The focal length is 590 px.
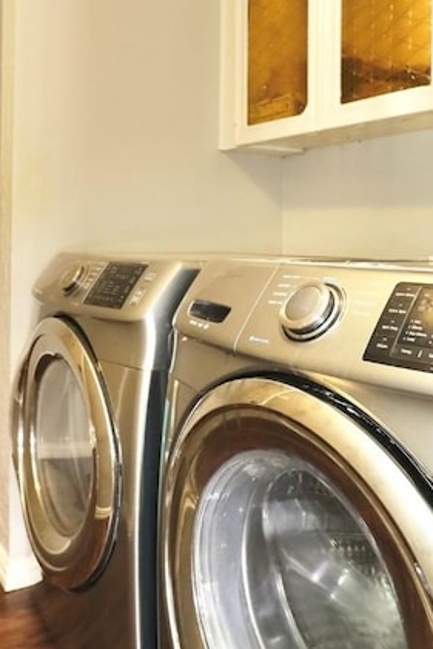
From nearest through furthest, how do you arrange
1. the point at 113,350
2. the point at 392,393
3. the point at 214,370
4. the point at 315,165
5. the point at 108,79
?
the point at 392,393 < the point at 214,370 < the point at 113,350 < the point at 108,79 < the point at 315,165

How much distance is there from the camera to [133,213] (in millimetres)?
1961

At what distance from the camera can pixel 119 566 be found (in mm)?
1246

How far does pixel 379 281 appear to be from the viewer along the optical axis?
84 cm

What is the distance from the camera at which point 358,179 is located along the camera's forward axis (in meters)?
2.12

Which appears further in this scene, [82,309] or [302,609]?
[82,309]

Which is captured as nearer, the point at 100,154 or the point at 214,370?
the point at 214,370

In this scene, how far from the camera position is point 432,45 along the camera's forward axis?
1.54 meters

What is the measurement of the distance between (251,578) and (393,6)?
144 centimetres

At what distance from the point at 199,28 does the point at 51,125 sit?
0.72m

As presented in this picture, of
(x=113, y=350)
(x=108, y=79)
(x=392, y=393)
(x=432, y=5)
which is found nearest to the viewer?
(x=392, y=393)

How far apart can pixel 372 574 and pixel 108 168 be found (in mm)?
1382

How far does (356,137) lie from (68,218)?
1013 millimetres

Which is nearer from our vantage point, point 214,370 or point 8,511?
point 214,370

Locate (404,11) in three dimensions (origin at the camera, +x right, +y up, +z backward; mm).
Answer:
(486, 836, -1587)

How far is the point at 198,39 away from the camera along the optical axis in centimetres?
206

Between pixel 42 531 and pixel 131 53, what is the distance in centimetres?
149

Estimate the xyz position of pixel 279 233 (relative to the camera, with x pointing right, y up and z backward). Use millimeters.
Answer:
(232, 377, -2407)

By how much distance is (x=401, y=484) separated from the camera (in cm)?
73

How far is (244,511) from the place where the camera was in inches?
41.4

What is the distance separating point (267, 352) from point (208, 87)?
1532 millimetres

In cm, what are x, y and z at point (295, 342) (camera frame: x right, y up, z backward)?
(10, -2, -86)

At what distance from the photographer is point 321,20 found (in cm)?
176
